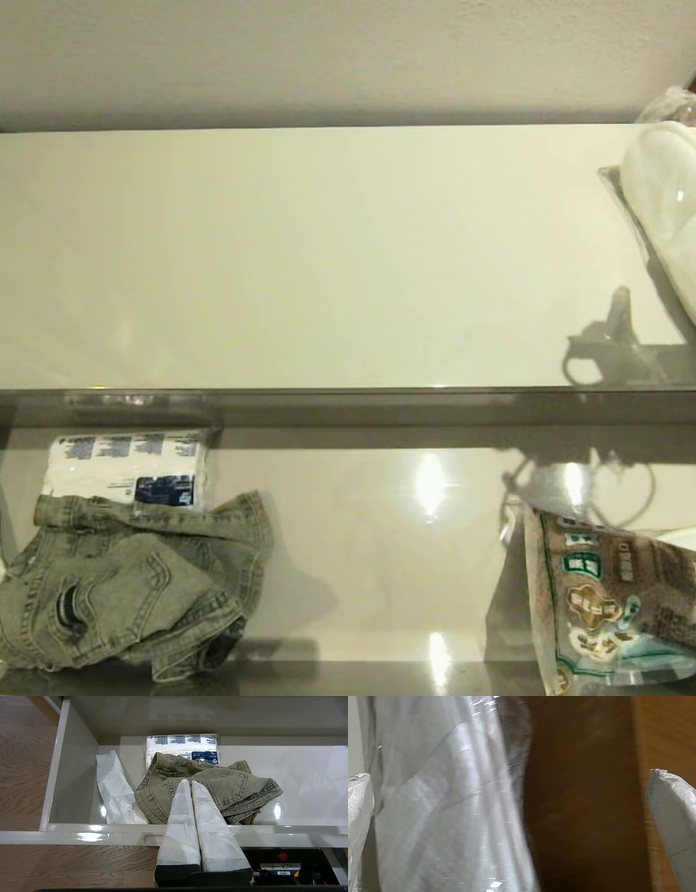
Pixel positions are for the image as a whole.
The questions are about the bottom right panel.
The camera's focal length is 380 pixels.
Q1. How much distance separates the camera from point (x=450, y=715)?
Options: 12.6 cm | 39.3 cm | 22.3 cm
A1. 22.3 cm

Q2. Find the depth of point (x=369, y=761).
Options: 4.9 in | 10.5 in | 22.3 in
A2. 10.5 in

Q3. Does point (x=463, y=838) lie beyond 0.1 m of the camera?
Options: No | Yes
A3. Yes

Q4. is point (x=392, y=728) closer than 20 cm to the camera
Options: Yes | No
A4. No

